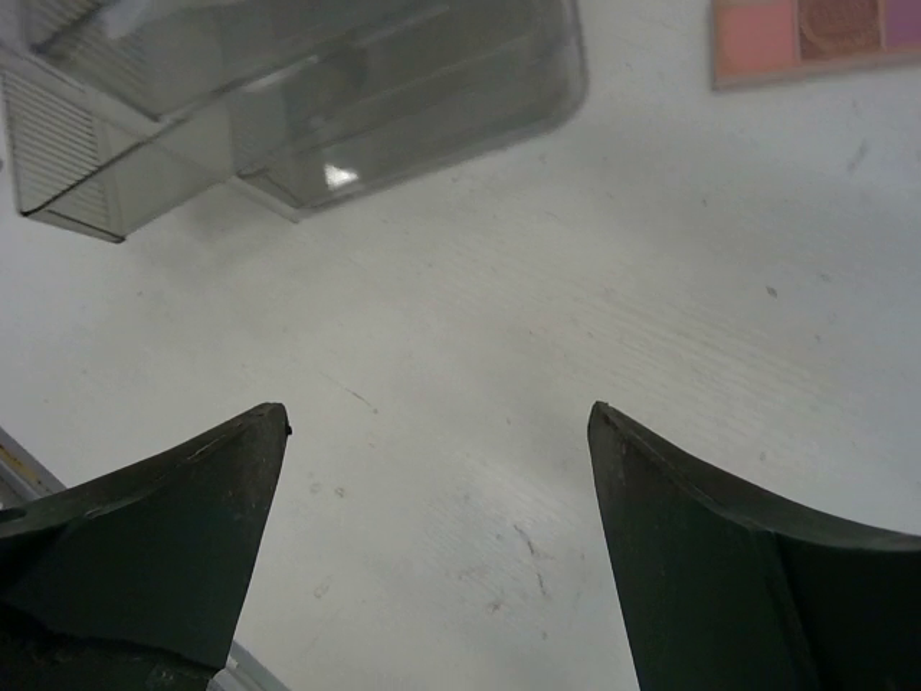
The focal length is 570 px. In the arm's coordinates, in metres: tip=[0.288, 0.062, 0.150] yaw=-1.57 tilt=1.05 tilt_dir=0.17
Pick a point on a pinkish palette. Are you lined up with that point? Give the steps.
Pinkish palette: pixel (813, 38)
Where the gripper would land if it went straight down: (528, 424)
Error right in the picture ≈ 0.135 m
Error up in the picture ≈ 0.172 m
Picture right, in the arm's axes = (cos(yaw), sin(yaw)) = (cos(-1.57), sin(-1.57)) = (0.001, -1.000)
Picture up, in the arm's axes = (-sin(yaw), cos(yaw)) = (1.000, 0.001)
Move = error right × picture right + error up × picture up = 0.135 × (0.001, -1.000) + 0.172 × (1.000, 0.001) = (0.172, -0.135) m
Goal = tip + move = (0.288, 0.062) + (0.172, -0.135) = (0.460, -0.073) m
Length of the move = √(0.172² + (-0.135)²) = 0.219 m
Lined up (within 0.02 m)? 0.219 ≥ 0.02, so no
